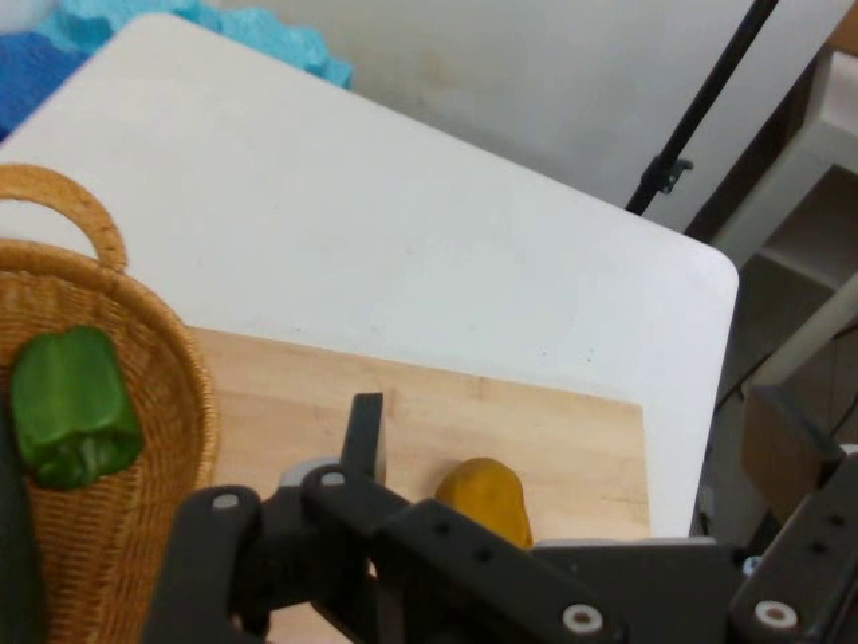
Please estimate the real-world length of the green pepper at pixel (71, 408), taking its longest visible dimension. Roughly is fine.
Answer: I'd say 4in.
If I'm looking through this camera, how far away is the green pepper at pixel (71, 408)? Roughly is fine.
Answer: Maybe 18in.
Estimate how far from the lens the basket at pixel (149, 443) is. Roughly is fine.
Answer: 20in from the camera.
